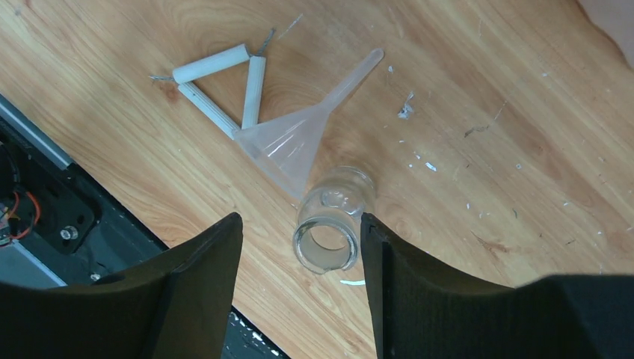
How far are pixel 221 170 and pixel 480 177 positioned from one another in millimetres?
188

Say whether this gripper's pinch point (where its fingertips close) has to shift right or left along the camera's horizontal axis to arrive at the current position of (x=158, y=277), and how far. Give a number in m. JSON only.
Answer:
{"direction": "left", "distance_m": 0.030}

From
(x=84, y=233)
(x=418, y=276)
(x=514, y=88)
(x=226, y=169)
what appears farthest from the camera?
(x=84, y=233)

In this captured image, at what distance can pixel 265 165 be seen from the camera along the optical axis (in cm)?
23.4

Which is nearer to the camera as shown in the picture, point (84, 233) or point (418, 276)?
point (418, 276)

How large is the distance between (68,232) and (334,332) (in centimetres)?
26.2

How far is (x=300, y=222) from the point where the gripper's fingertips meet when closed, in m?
0.024

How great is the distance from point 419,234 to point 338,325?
0.360ft

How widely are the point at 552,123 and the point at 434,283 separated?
0.606 feet

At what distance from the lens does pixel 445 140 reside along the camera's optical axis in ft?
0.693

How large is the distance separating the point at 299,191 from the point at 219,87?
96 mm

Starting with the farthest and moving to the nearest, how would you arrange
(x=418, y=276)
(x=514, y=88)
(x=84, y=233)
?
1. (x=84, y=233)
2. (x=514, y=88)
3. (x=418, y=276)

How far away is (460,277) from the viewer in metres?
0.074

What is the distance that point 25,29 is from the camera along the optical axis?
9.94 inches

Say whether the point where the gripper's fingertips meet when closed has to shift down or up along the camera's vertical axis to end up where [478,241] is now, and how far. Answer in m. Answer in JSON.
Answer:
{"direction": "down", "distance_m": 0.026}

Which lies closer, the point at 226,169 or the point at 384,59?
the point at 384,59

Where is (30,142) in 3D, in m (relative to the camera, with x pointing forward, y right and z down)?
(0.283, -0.252, -0.031)

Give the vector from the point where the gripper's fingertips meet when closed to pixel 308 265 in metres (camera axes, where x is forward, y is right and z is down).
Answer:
(0.021, 0.003, 0.027)

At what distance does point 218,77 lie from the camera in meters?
0.230

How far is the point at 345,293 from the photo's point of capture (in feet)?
0.865

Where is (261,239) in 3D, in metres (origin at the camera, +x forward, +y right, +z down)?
(0.265, -0.043, 0.051)

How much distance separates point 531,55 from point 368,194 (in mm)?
126

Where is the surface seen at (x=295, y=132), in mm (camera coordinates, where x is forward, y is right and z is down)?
(211, -12, -30)

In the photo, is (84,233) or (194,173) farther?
(84,233)

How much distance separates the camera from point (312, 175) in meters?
0.238

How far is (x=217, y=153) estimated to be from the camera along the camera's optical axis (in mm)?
250

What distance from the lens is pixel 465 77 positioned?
197 mm
